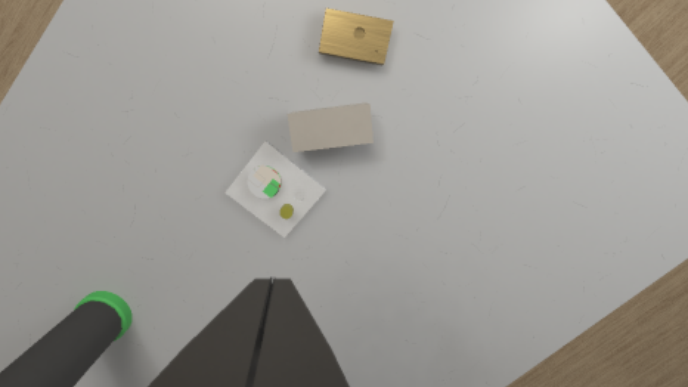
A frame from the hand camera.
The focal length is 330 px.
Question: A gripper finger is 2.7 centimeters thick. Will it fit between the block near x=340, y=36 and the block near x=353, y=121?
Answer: Yes.

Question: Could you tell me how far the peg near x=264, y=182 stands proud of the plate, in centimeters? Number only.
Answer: 1.0

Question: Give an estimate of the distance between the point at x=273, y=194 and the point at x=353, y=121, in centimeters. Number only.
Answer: 15.7

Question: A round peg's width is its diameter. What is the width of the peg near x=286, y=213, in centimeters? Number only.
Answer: 1.9

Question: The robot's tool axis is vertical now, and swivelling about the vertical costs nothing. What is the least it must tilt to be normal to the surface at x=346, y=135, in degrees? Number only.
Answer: 0

